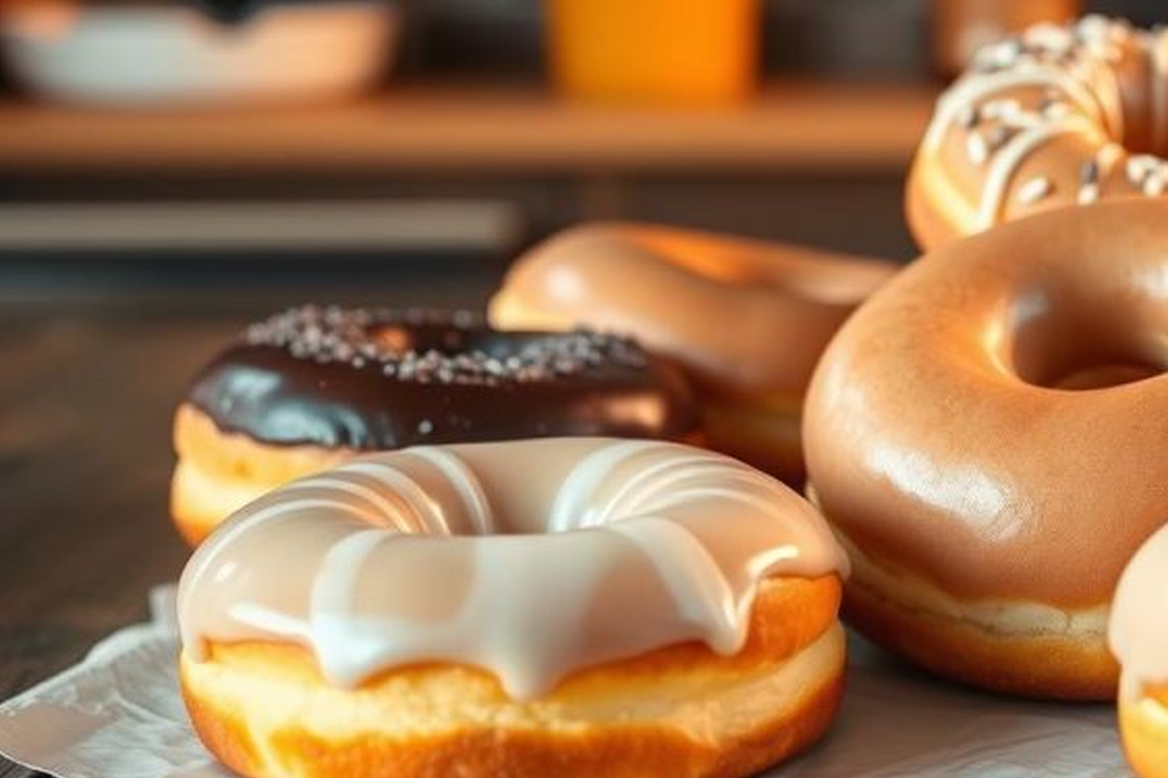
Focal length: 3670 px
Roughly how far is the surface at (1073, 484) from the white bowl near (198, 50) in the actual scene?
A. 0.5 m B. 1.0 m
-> B
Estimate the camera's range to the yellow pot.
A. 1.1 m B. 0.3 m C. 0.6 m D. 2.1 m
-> D
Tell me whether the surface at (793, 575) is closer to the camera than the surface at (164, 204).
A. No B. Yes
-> B
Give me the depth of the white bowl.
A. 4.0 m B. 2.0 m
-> B
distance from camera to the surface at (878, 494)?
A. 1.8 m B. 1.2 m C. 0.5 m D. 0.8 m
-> B
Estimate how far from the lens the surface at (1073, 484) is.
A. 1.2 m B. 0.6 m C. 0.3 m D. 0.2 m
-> A
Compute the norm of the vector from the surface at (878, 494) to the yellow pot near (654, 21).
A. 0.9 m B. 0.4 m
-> A
